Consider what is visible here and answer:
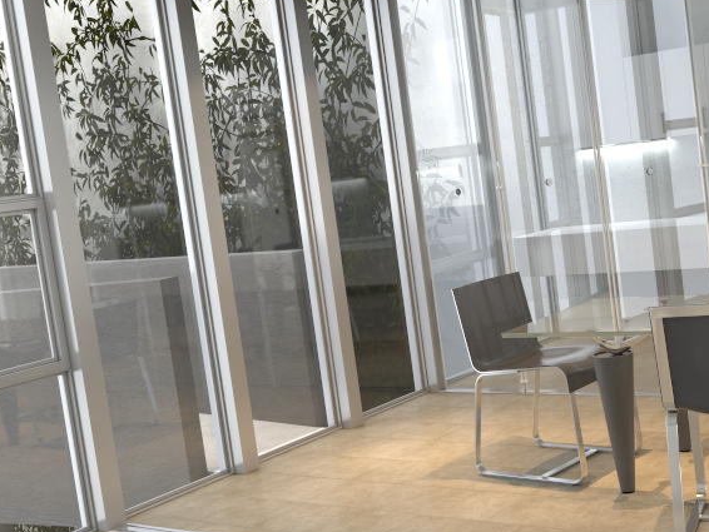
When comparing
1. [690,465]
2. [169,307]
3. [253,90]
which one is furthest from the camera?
[253,90]

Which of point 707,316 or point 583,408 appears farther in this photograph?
point 583,408

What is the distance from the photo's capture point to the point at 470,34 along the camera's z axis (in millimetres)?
6853

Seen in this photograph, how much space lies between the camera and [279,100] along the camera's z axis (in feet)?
21.5

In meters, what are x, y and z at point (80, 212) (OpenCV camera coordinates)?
(-1.31, -0.26, 5.46)

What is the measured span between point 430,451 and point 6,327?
7.41 ft

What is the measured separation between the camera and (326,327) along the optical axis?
22.1ft

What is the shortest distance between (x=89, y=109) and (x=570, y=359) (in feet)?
8.64

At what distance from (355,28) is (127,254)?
7.78 feet

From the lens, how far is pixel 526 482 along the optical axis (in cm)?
515

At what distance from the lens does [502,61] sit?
6.74m

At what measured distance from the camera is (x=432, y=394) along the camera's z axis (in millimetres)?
7389

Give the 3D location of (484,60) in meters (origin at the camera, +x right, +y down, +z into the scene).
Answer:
(0.80, -1.27, 6.82)

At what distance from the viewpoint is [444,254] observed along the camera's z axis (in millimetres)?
7281

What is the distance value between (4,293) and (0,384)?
1.35ft

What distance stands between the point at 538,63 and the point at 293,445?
2.69 m

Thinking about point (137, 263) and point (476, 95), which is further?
point (476, 95)

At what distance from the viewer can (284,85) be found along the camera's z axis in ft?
21.7

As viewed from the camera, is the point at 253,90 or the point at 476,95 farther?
the point at 476,95

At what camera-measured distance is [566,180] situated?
662 centimetres

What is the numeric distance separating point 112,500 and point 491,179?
9.91 ft

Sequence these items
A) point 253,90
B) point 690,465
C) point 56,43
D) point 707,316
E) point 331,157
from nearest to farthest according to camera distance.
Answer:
point 707,316 → point 690,465 → point 56,43 → point 253,90 → point 331,157

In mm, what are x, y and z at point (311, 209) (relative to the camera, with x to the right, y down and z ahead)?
(-255, -337, 6675)
